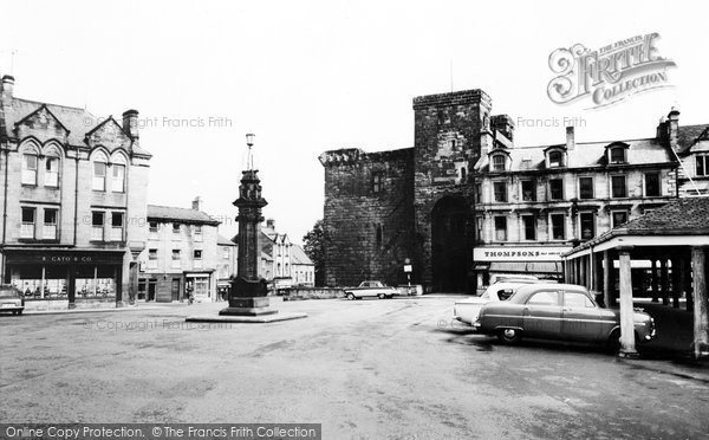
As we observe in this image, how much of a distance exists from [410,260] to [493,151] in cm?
1171

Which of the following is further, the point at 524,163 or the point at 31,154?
the point at 524,163

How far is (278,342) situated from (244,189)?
858 centimetres

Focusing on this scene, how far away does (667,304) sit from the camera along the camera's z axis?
24.8 m

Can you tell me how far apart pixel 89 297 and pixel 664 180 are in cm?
3788

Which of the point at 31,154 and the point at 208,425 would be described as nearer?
the point at 208,425

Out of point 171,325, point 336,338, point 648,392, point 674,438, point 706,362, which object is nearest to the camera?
point 674,438

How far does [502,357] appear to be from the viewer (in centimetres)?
1126

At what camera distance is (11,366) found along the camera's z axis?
10.2 metres

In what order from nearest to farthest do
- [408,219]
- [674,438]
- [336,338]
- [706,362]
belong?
1. [674,438]
2. [706,362]
3. [336,338]
4. [408,219]

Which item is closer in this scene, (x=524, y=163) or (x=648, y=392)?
(x=648, y=392)

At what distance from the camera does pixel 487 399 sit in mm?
7574

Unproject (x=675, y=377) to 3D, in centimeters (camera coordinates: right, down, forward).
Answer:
(559, 275, 934)

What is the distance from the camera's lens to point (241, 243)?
20156 mm

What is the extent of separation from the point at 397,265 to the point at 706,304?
36.8m

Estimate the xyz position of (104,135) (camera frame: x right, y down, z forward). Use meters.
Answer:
(-16.09, -5.44, 34.53)

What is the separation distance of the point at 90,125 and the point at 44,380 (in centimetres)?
3074

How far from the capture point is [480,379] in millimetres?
8961

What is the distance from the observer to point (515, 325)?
13.0 metres

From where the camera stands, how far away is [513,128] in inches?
2036

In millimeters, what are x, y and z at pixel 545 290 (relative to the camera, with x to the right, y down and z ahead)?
(4555, 1678, 12805)

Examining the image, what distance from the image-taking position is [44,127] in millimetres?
32125

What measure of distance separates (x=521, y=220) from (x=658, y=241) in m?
28.7
